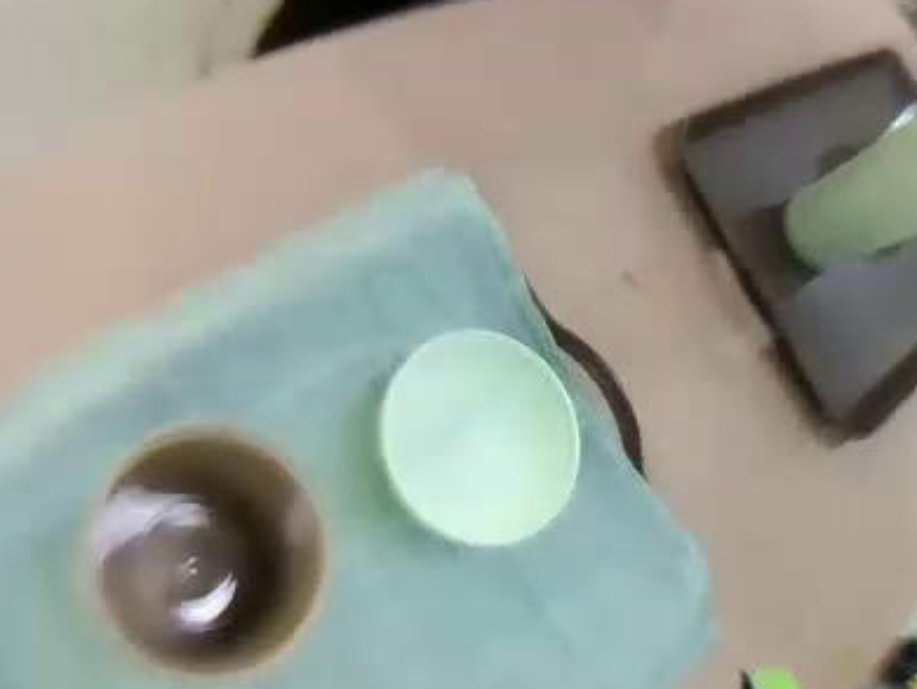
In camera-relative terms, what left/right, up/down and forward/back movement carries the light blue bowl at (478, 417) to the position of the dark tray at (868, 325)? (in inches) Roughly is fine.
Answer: Right by 12 inches, up by 3 inches, forward by 10 inches
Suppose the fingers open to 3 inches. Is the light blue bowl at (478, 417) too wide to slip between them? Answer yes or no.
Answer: Yes
